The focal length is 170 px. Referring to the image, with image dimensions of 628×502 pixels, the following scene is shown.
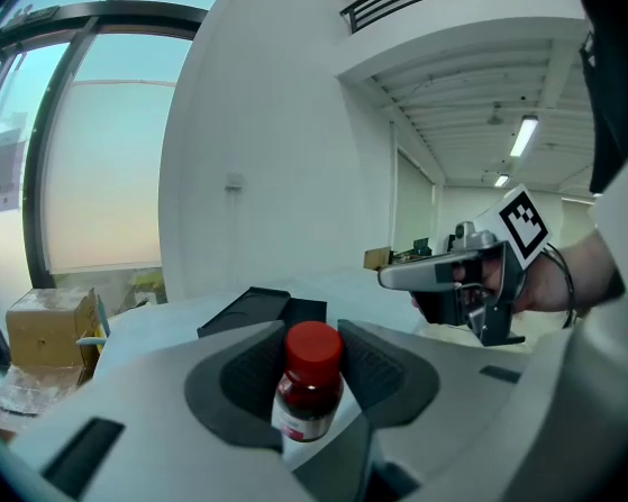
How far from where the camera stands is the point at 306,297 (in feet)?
2.119

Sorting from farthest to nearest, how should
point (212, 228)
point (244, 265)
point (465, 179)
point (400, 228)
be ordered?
point (465, 179) → point (400, 228) → point (244, 265) → point (212, 228)

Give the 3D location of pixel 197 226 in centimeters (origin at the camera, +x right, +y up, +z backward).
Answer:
(-56.0, 11.2, -71.2)

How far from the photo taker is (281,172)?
957 mm

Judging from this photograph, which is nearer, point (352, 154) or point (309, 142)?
point (309, 142)

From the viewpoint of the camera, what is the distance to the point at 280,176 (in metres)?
0.960

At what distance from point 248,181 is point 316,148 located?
22.69 inches

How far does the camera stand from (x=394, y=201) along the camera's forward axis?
6.724 ft

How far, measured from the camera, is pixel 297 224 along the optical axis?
1.109m

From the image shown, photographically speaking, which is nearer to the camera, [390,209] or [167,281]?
[167,281]

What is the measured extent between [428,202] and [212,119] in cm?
497.0

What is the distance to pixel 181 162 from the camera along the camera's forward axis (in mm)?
595

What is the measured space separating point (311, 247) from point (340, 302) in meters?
0.673

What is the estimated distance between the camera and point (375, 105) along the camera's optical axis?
4.955 ft

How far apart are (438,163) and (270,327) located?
4.892m

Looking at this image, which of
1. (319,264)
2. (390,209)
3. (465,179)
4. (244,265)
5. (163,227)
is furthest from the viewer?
(465,179)

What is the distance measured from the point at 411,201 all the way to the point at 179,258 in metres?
3.633

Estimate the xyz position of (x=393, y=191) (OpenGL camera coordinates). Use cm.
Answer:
(104.6, 77.0, -201.7)

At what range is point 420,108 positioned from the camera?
1.587 metres

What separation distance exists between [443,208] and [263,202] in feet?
18.403

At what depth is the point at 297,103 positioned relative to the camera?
2.991ft

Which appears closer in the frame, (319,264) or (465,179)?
(319,264)

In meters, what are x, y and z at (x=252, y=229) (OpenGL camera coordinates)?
(-0.346, 0.118, -0.910)
